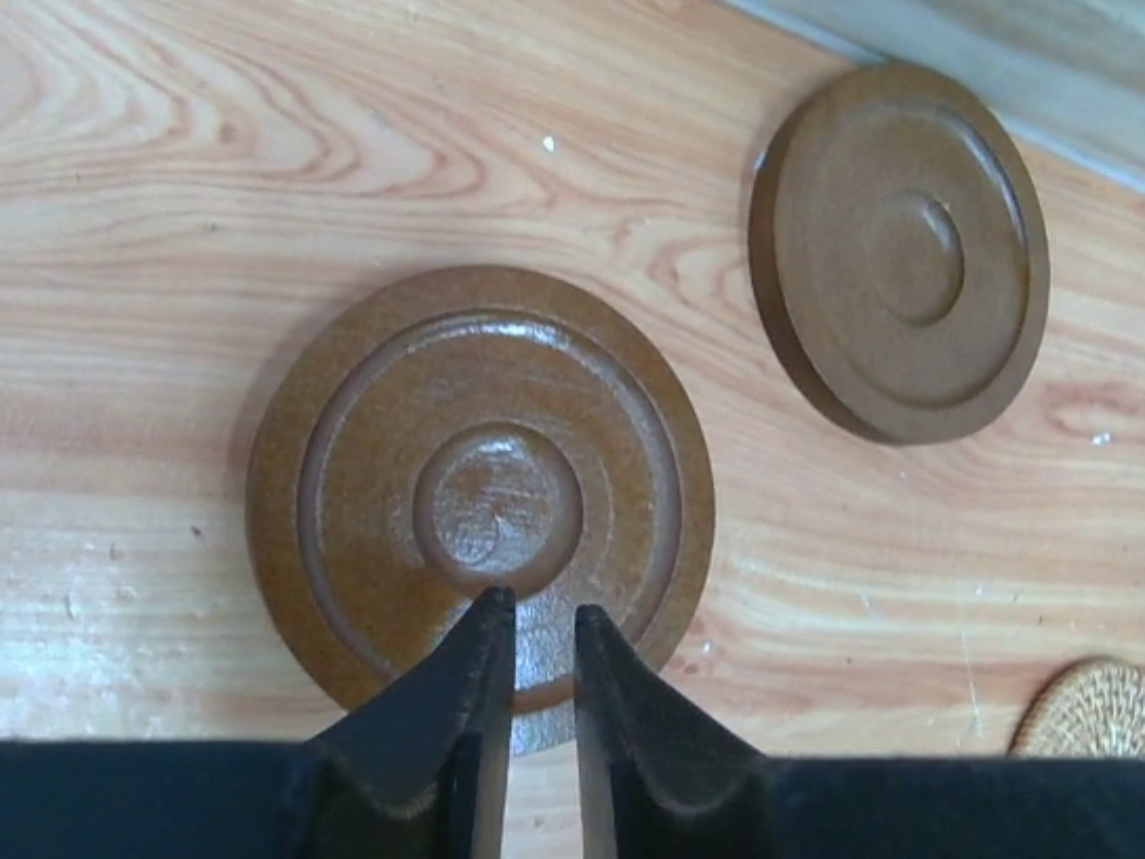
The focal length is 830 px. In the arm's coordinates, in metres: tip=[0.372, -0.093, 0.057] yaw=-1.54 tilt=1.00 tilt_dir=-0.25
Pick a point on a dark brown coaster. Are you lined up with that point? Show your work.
Dark brown coaster: at (483, 430)
Spot straight below the gripper: (464, 603)
Error right in the picture ≈ -0.001 m
Error up in the picture ≈ 0.038 m
Picture right, in the arm's axes = (cos(yaw), sin(yaw)) = (cos(-1.54), sin(-1.54)) = (0.031, -1.000)
Picture up, in the arm's axes = (-sin(yaw), cos(yaw)) = (1.000, 0.031)
Move = error right × picture right + error up × picture up = -0.001 × (0.031, -1.000) + 0.038 × (1.000, 0.031) = (0.038, 0.002) m
Target = tip + move = (0.372, -0.093) + (0.038, 0.002) = (0.410, -0.091) m
Length of the move = √(0.038² + 0.002²) = 0.038 m
Lined up (within 0.02 m)? 0.038 ≥ 0.02, so no
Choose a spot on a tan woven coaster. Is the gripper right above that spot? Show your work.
Tan woven coaster: at (1106, 710)
Spot straight below the gripper: (464, 603)
Error right in the picture ≈ 0.230 m
Error up in the picture ≈ -0.036 m
Picture right, in the arm's axes = (cos(yaw), sin(yaw)) = (cos(-1.54), sin(-1.54)) = (0.031, -1.000)
Picture up, in the arm's axes = (-sin(yaw), cos(yaw)) = (1.000, 0.031)
Move = error right × picture right + error up × picture up = 0.230 × (0.031, -1.000) + (-0.036) × (1.000, 0.031) = (-0.029, -0.231) m
Target = tip + move = (0.372, -0.093) + (-0.029, -0.231) = (0.343, -0.324) m
Length of the move = √((-0.029)² + (-0.231)²) = 0.233 m
Lined up (within 0.02 m)? 0.233 ≥ 0.02, so no
